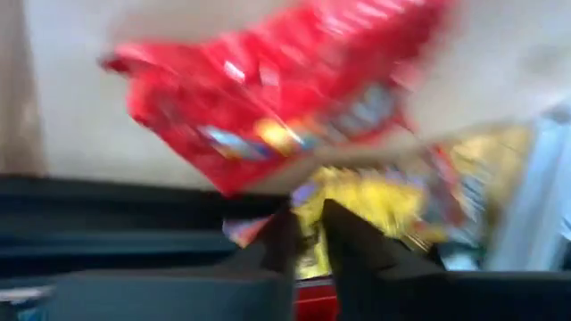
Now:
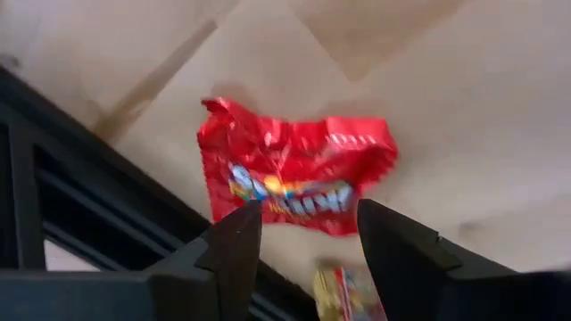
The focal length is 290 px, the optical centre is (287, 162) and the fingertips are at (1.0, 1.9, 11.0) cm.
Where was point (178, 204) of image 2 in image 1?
[174, 194]
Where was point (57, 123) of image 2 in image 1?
out of view
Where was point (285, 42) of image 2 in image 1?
out of view
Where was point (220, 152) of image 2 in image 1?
[178, 122]
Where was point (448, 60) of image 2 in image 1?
out of view
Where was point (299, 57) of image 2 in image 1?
out of view
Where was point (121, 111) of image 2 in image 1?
[14, 130]
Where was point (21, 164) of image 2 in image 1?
out of view
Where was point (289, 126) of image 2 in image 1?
[256, 37]
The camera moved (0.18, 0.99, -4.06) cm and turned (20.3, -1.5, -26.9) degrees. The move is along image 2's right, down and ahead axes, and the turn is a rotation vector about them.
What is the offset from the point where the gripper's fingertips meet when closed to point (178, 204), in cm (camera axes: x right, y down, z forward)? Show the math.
In image 1: (174, 194)
Lens distortion: small
Without the rotation = (174, 194) rotated by (-20.3, 1.5, 26.9) degrees = (148, 242)
Disparity in y = 242 − 204 = 38 px
Pixels from centre = 242 − 162 = 80 px
Depth = (focal length × move down − pixels from centre × move ahead) ÷ disparity = (290 × 0.99 − 80 × (-4.06)) ÷ 38 = (287.1 − (-324.8)) ÷ 38 = 611.9 ÷ 38 = 16.1 cm
Right of the camera = (x − centre x) × depth ÷ focal length = (178 − 287) × 16.1 ÷ 290 = -6.1 cm
Down from the camera = (y − centre y) × depth ÷ focal length = (204 − 162) × 16.1 ÷ 290 = 2.3 cm
From the fingertips = (right, down, depth) − fingertips = (-6.1, 2.3, 16.1) − (1.0, 1.9, 11.0) = (-7.1, 0.4, 5.1) cm
Between the fingers? no
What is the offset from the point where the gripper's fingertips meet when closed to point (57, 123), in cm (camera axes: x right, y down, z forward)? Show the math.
In image 1: out of view, so can't triangulate
Depth by eye ≈ 12.4 cm
Right of the camera ≈ -10.0 cm
Down from the camera ≈ -1.7 cm
From the fingertips = (right, down, depth) − fingertips = (-10.0, -1.7, 12.4) − (1.0, 1.9, 11.0) = (-11.0, -3.6, 1.4) cm
Between the fingers? no
